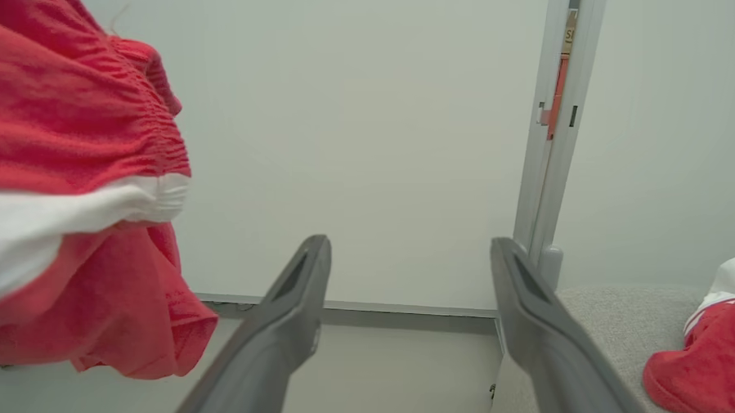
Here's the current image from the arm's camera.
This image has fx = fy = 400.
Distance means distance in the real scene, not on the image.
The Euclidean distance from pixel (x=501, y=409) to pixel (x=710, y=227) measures 55 centimeters.
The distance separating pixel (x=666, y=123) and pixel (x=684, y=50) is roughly 11 centimeters.
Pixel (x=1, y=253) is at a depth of 11 centimeters.
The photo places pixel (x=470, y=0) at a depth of 61 centimeters.
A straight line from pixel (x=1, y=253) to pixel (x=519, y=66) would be 67 centimeters long.
